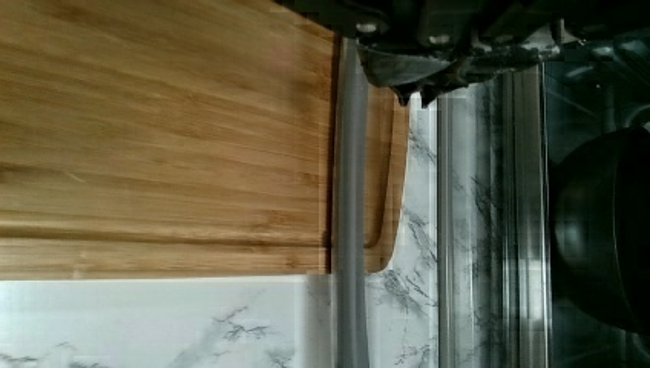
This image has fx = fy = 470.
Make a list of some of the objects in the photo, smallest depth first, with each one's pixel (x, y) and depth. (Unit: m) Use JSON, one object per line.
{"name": "wooden cutting board", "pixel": [140, 138], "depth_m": 0.200}
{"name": "black pot", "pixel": [600, 197], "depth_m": 0.342}

